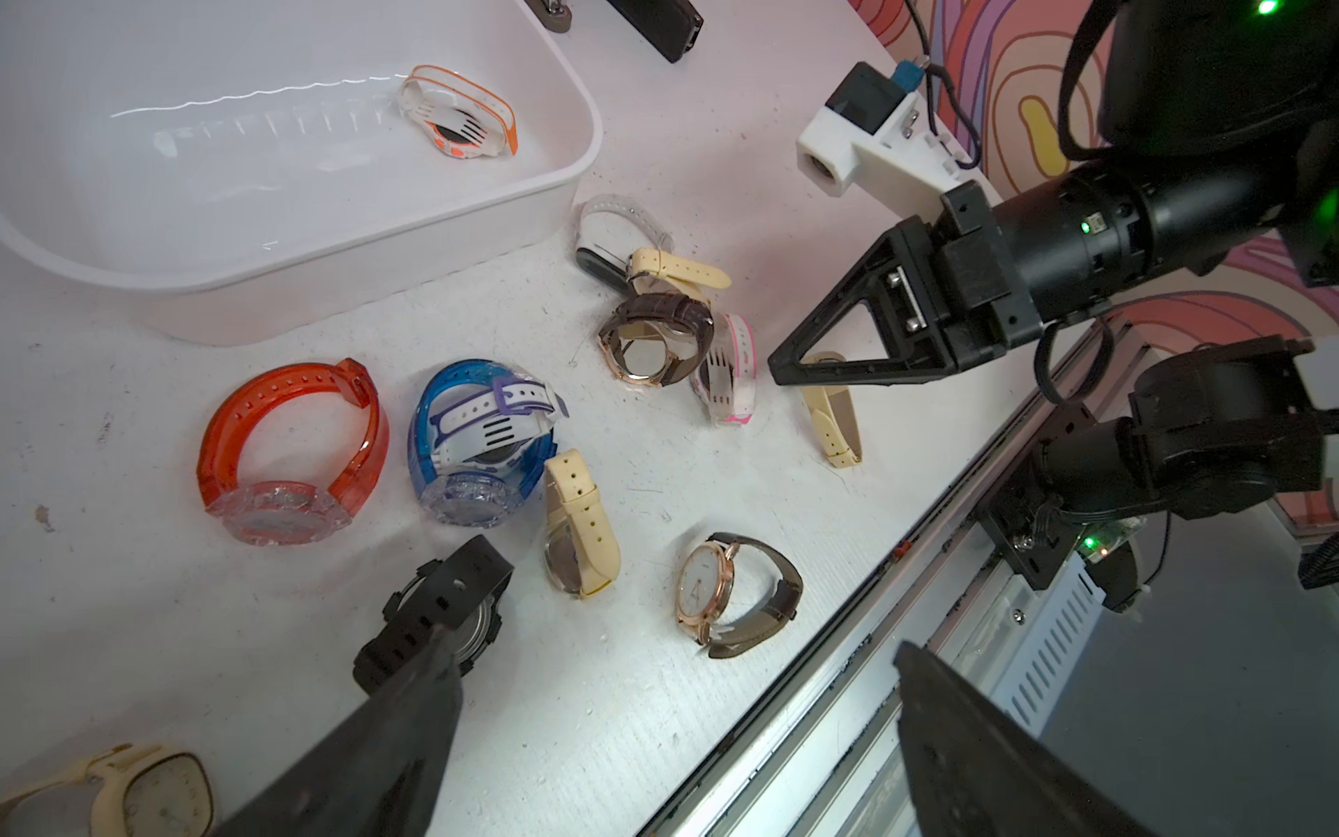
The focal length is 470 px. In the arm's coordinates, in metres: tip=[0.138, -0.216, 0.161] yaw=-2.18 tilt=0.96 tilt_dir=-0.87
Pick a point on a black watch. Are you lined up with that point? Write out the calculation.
Black watch: pixel (453, 594)
Spot straight below the gripper: (561, 661)
Offset right in the picture ≈ -0.049 m
Offset up in the picture ≈ 0.021 m
Picture right, in the arm's axes = (cos(yaw), sin(yaw)) = (cos(-2.18), sin(-2.18)) = (-0.572, -0.820)
Picture up, in the arm's axes = (-sin(yaw), cos(yaw)) = (0.820, -0.572)
Move = offset right × picture right + offset up × picture up = -0.049 × (-0.572, -0.820) + 0.021 × (0.820, -0.572) = (0.045, 0.028) m
Goal = tip + move = (0.138, -0.216) + (0.045, 0.028) = (0.183, -0.188) m
Length of the move = √(0.045² + 0.028²) = 0.053 m
Lined up (within 0.02 m)? 0.053 ≥ 0.02, so no
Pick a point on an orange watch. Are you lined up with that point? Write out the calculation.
Orange watch: pixel (281, 513)
Spot straight below the gripper: (561, 661)
Offset right in the picture ≈ -0.116 m
Offset up in the picture ≈ 0.049 m
Picture right, in the arm's axes = (cos(yaw), sin(yaw)) = (cos(-2.18), sin(-2.18)) = (-0.572, -0.820)
Picture up, in the arm's axes = (-sin(yaw), cos(yaw)) = (0.820, -0.572)
Move = offset right × picture right + offset up × picture up = -0.116 × (-0.572, -0.820) + 0.049 × (0.820, -0.572) = (0.107, 0.067) m
Goal = tip + move = (0.138, -0.216) + (0.107, 0.067) = (0.245, -0.149) m
Length of the move = √(0.107² + 0.067²) = 0.126 m
Lined up (within 0.02 m)? 0.126 ≥ 0.02, so no
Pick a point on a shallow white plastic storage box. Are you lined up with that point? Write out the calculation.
Shallow white plastic storage box: pixel (220, 176)
Spot straight below the gripper: (561, 661)
Offset right in the picture ≈ -0.198 m
Offset up in the picture ≈ 0.213 m
Picture right, in the arm's axes = (cos(yaw), sin(yaw)) = (cos(-2.18), sin(-2.18)) = (-0.572, -0.820)
Picture up, in the arm's axes = (-sin(yaw), cos(yaw)) = (0.820, -0.572)
Move = offset right × picture right + offset up × picture up = -0.198 × (-0.572, -0.820) + 0.213 × (0.820, -0.572) = (0.288, 0.041) m
Goal = tip + move = (0.138, -0.216) + (0.288, 0.041) = (0.426, -0.175) m
Length of the move = √(0.288² + 0.041²) = 0.291 m
Lined up (within 0.02 m)? 0.291 ≥ 0.02, so no
